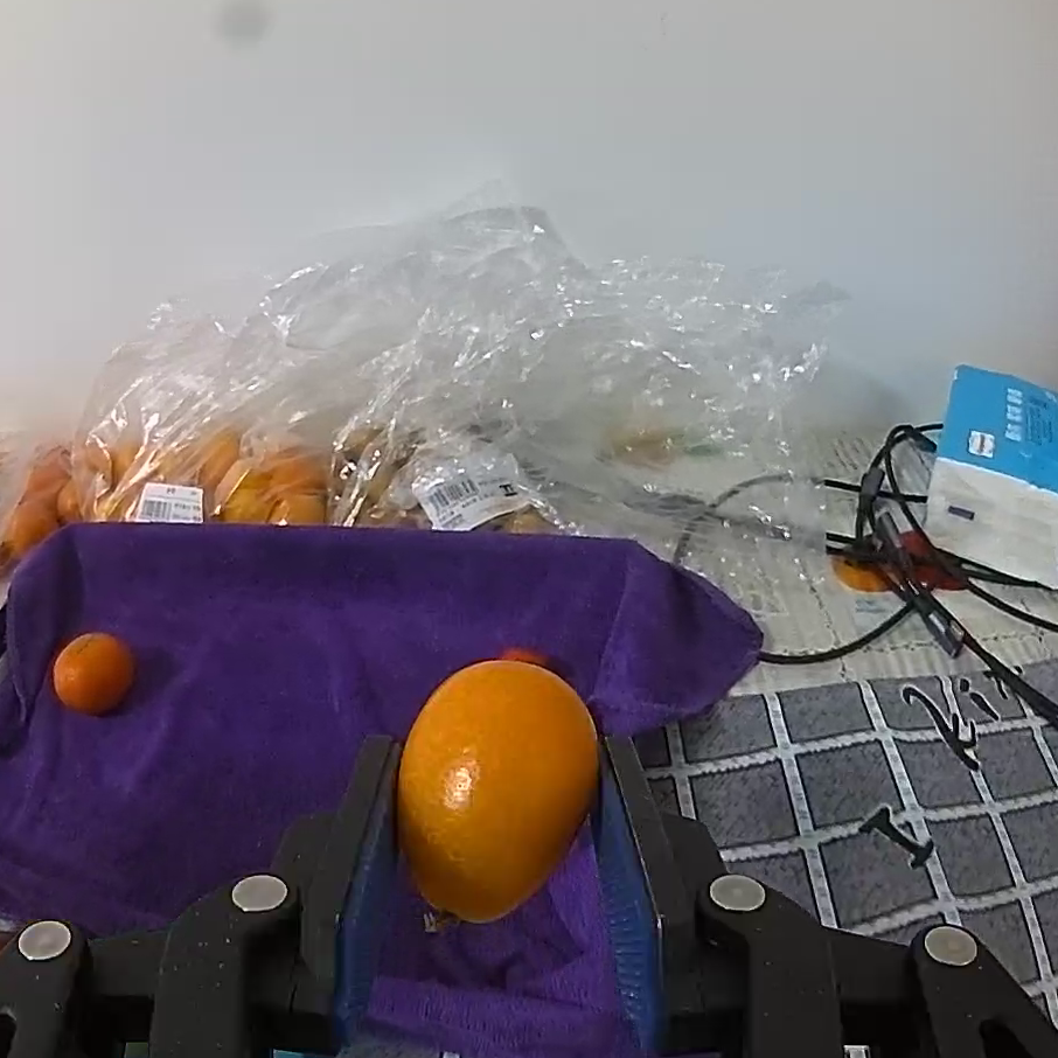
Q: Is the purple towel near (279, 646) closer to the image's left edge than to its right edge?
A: yes
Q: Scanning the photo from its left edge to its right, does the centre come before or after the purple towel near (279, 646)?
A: after
